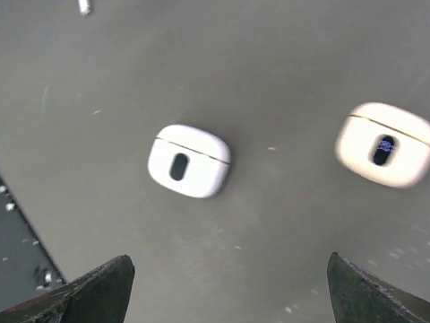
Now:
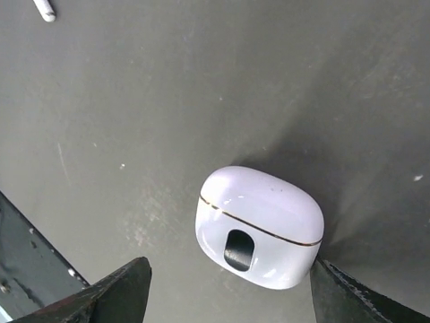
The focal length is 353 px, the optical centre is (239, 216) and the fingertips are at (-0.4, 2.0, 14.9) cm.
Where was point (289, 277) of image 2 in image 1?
[209, 187]
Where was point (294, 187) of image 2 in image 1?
[213, 136]
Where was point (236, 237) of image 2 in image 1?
[177, 158]
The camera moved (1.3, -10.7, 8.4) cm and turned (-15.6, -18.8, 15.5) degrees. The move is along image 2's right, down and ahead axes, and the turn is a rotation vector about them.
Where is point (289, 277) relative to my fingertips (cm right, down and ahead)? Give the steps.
In image 1: (209, 187)
Lens distortion: small
Without the rotation = (209, 187) rotated by (15.6, 18.8, -15.5) degrees = (306, 77)
Parallax in y = 77 - 277 = -200 px
Pixels from centre = 77 - 216 = -139 px
Depth = (focal length * move down - pixels from centre * move ahead) / parallax = (353 * (-10.7) - (-139) * 8.4) / (-200) = (-3777.1 - (-1167.6)) / (-200) = -2609.5 / (-200) = 13.0 cm
Right of the camera = (x - centre x) * depth / focal length = (289 - 239) * 13.0 / 353 = 1.8 cm
Down from the camera = (y - centre y) * depth / focal length = (277 - 216) * 13.0 / 353 = 2.2 cm
From the fingertips = (right, down, depth) - fingertips = (1.8, 2.2, 13.0) - (-0.4, 2.0, 14.9) = (2.2, 0.2, -1.9) cm
Between the fingers? maybe
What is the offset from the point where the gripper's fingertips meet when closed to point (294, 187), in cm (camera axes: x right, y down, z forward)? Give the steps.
In image 1: (213, 136)
Lens distortion: small
Without the rotation = (213, 136) rotated by (15.6, 18.8, -15.5) degrees = (296, 18)
Parallax in y = 18 - 187 = -169 px
Pixels from centre = 18 - 216 = -198 px
Depth = (focal length * move down - pixels from centre * move ahead) / parallax = (353 * (-10.7) - (-198) * 8.4) / (-169) = (-3777.1 - (-1663.2)) / (-169) = -2113.9 / (-169) = 12.5 cm
Right of the camera = (x - centre x) * depth / focal length = (294 - 239) * 12.5 / 353 = 1.9 cm
Down from the camera = (y - centre y) * depth / focal length = (187 - 216) * 12.5 / 353 = -1.0 cm
From the fingertips = (right, down, depth) - fingertips = (1.9, -1.0, 12.5) - (-0.4, 2.0, 14.9) = (2.3, -3.0, -2.4) cm
Between the fingers? no
